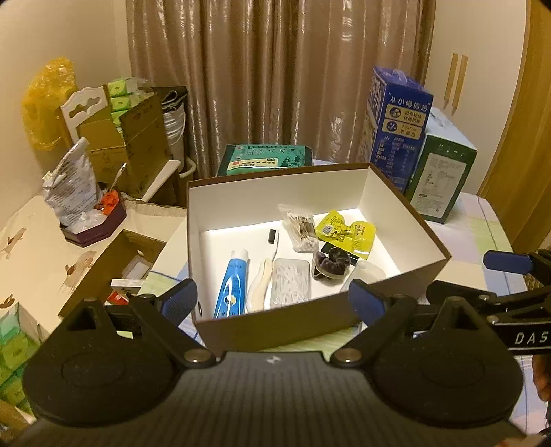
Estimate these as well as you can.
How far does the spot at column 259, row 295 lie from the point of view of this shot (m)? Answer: 0.361 meters
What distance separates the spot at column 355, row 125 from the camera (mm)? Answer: 1338 millimeters
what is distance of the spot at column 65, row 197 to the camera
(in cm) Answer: 75.1 centimeters
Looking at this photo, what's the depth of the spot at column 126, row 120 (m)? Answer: 0.853 meters
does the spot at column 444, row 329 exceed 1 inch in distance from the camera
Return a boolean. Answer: true
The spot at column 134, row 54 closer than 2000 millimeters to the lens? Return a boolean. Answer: true
